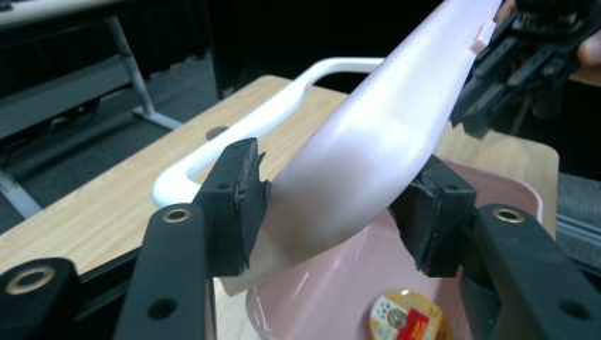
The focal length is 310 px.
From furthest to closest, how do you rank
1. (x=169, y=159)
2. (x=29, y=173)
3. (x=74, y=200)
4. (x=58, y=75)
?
(x=58, y=75), (x=29, y=173), (x=169, y=159), (x=74, y=200)

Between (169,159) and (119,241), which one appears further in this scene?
(169,159)

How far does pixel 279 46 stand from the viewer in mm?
1400

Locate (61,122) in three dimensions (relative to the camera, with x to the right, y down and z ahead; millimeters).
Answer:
(-1493, -299, 1905)

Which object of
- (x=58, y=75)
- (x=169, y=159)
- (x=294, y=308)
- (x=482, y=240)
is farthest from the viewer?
(x=58, y=75)

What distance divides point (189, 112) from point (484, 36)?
1.99m

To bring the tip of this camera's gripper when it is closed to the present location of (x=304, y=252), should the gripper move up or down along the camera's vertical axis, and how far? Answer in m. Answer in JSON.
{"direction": "down", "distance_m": 0.030}

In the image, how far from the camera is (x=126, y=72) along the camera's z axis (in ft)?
5.48

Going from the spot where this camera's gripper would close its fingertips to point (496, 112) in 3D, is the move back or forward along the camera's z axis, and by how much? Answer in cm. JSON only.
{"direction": "forward", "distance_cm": 13.9}

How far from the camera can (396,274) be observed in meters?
0.34

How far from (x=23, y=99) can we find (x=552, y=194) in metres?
1.90

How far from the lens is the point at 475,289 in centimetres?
7.1

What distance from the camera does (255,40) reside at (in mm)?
1452

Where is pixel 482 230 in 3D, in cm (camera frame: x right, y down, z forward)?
(4.1, 1.4, 6.9)

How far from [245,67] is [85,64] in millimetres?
1095

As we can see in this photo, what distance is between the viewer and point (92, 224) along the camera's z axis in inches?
16.13

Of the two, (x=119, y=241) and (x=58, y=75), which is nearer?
(x=119, y=241)

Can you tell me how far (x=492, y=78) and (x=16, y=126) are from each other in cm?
185.7

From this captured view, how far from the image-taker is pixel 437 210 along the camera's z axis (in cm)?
7.9

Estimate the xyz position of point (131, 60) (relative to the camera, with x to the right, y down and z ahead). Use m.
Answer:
(-0.894, -0.581, 1.611)

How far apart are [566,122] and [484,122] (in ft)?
4.61

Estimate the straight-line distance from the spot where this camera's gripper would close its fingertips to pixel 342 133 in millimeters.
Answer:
27

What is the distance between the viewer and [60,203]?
442 millimetres

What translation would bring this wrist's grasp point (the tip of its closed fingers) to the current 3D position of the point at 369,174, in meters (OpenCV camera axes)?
(0.013, 0.006, -0.027)

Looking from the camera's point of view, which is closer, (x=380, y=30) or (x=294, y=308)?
(x=294, y=308)

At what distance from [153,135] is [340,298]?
1733 mm

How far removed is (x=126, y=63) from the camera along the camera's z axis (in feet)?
5.27
